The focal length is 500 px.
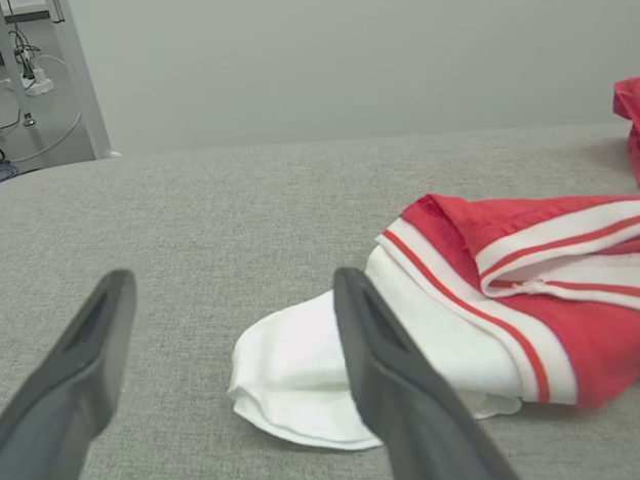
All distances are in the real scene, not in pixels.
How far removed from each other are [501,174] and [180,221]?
8.00 inches

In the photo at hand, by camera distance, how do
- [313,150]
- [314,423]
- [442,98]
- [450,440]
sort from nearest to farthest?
[450,440] → [314,423] → [313,150] → [442,98]

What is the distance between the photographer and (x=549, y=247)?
21.5 centimetres

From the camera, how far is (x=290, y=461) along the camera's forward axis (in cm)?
18.4

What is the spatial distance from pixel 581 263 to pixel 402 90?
0.46 metres

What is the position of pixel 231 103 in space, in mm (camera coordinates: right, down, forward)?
(-113, -176, 637)

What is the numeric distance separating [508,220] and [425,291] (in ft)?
0.15

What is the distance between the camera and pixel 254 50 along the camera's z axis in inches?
23.52

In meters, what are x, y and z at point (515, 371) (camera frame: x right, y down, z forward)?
(0.066, 0.046, 0.189)

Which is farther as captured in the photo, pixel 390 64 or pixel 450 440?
pixel 390 64

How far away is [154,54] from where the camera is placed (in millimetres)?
598

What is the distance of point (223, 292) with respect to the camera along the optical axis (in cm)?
25.5

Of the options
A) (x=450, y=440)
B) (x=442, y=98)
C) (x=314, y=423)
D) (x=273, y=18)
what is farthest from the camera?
(x=442, y=98)

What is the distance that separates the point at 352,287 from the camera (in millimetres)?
101

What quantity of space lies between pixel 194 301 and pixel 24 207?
0.654 feet

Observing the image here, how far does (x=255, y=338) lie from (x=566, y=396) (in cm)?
11.1

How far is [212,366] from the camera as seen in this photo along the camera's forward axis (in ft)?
0.71

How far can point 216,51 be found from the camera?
59.8 centimetres

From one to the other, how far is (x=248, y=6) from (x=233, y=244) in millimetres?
389

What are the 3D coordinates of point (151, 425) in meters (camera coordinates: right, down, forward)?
(-0.068, 0.076, 0.194)

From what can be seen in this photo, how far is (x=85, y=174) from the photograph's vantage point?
39.1cm

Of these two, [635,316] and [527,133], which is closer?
[635,316]

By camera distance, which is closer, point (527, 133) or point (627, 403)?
point (627, 403)
